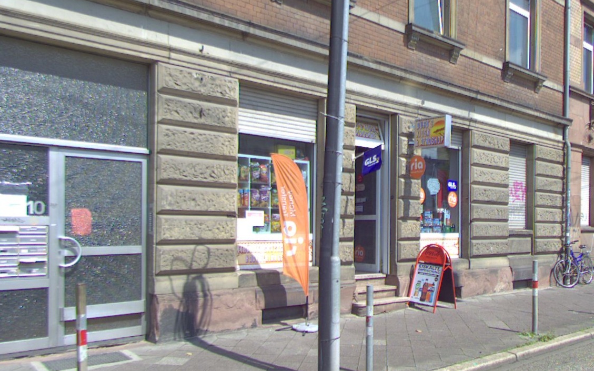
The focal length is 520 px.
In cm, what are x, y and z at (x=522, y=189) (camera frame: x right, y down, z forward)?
(528, 8, 1187)

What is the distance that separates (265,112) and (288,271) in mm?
2295

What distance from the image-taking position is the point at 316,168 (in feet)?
27.4

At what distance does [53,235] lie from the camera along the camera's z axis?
6.37 m

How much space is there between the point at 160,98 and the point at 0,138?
1.76 metres

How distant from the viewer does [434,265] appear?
8.82 meters

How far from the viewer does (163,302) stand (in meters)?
6.45

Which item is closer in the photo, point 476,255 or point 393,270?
point 393,270

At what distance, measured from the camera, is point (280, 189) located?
278 inches

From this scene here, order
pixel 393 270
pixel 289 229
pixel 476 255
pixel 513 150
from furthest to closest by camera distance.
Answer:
pixel 513 150 > pixel 476 255 > pixel 393 270 > pixel 289 229

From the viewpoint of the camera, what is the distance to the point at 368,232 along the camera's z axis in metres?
9.61

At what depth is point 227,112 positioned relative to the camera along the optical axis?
23.5 ft

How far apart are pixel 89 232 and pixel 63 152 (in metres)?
0.96

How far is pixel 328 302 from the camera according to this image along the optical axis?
26.0 feet

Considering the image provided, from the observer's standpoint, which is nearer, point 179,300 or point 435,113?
point 179,300

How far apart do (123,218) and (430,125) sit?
5.18m

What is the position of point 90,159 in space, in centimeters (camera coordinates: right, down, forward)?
(-238, -28, 635)

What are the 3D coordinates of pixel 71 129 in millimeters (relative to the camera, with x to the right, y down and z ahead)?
(-2541, -594, 6248)

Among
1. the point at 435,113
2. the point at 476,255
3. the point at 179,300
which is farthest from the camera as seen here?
the point at 476,255

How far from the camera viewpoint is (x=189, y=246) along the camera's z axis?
674cm

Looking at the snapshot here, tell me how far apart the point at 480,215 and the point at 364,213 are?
2.59 metres

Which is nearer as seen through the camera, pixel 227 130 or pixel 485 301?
pixel 227 130

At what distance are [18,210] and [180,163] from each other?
1.86 metres
